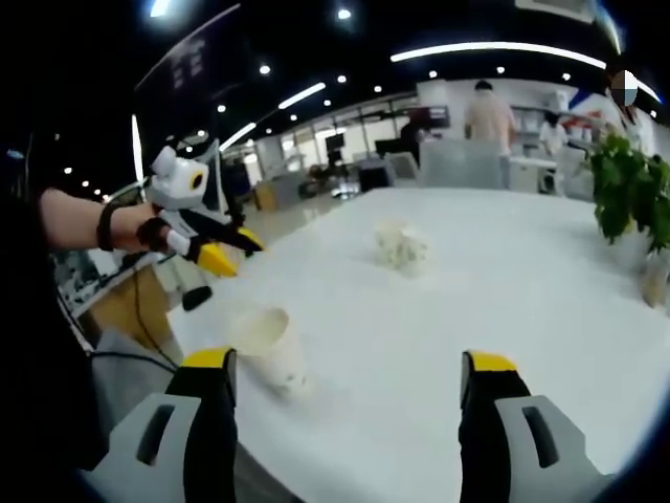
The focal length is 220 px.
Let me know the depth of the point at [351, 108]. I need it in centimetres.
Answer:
478.7 cm
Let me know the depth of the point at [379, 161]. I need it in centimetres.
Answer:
424.7 cm
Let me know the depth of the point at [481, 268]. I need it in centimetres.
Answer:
37.9 cm
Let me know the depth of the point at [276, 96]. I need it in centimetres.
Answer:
377.3 cm
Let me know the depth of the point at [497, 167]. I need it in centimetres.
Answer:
84.9 cm
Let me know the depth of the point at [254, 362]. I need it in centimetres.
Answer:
18.3 cm
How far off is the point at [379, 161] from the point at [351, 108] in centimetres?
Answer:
198.4 cm
